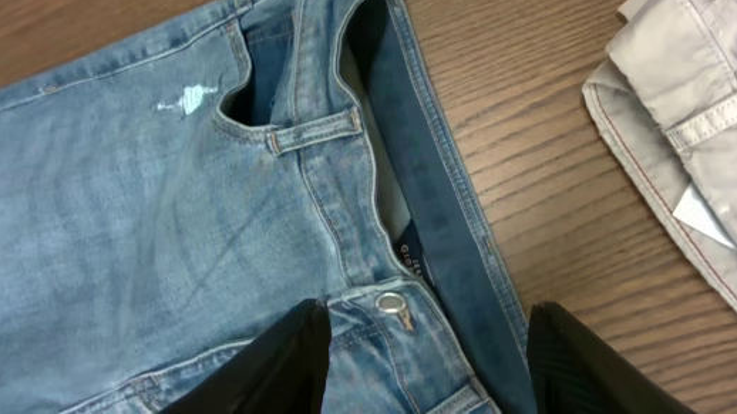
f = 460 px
Q1. Is the jeans @ <177, 160> positioned to the left or right of the gripper in this frame?
A1. left

Q2. From the fingertips, how far forward (along the gripper axis) is the jeans @ <177, 160>, in centimetres? Digits only.
A2. 19.2

